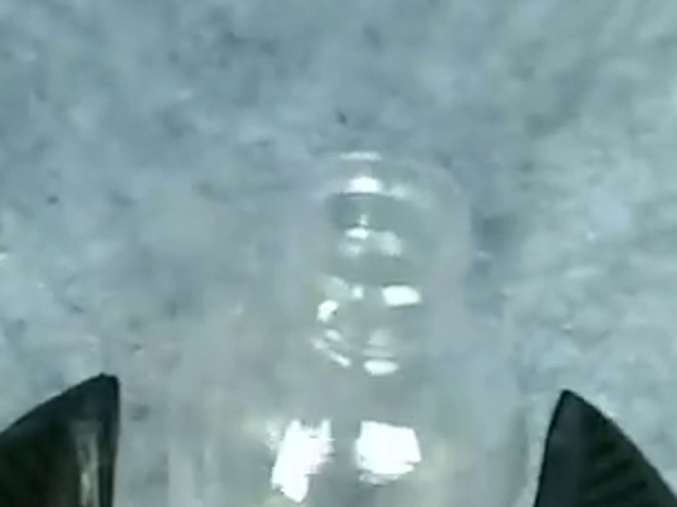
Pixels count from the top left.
I need to know which of the spot at pixel (x=609, y=348) and the spot at pixel (x=594, y=76) is farther from the camera.
spot at pixel (x=609, y=348)
How far away does the spot at pixel (x=186, y=288) sit from the point where this was shot, in centimetres? No need to be exact. Leave out the unit.
13
Please report the distance between the lens and the spot at pixel (x=341, y=129). Answer in centimetres. No need to be exact. Leave out the unit.
12
Estimate how far from the lens the spot at pixel (x=653, y=238) is. Answer in centimetres. No need to be exact. Leave out the unit.
13
Depth to the spot at pixel (x=651, y=344), please. Answer in centimetres. No need to be exact. Leave out the unit.
13
Estimate the distance from the camera to the spot at pixel (x=529, y=392). Answer in centimetres. No need to be exact. Leave out the unit.
14
